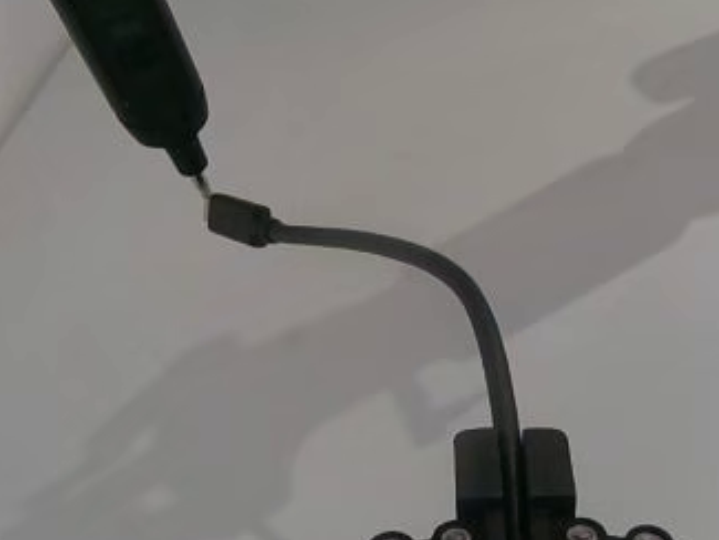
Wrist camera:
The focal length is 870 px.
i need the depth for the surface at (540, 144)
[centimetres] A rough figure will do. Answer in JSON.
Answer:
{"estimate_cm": 45}
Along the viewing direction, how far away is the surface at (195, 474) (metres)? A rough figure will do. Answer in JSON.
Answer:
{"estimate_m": 0.38}
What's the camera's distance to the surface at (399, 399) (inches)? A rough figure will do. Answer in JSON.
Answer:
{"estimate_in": 14}
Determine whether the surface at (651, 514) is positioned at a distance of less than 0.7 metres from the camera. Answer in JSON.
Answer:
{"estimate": true}
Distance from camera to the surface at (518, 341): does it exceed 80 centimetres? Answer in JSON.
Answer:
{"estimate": false}
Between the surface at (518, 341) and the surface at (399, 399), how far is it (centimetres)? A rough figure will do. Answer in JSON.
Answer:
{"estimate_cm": 6}
